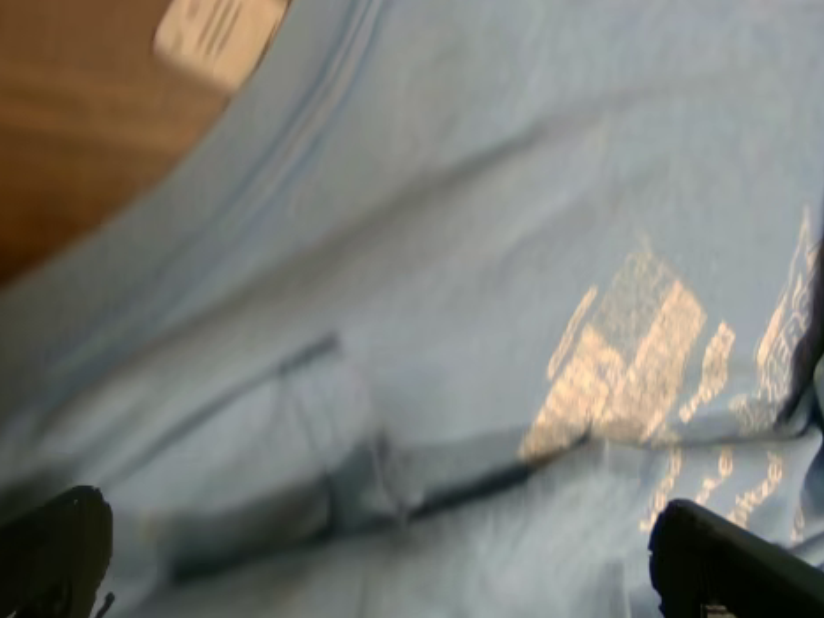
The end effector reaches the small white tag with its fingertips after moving 4cm left, 7cm up and 8cm forward.
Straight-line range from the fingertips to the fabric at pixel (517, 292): 10cm.
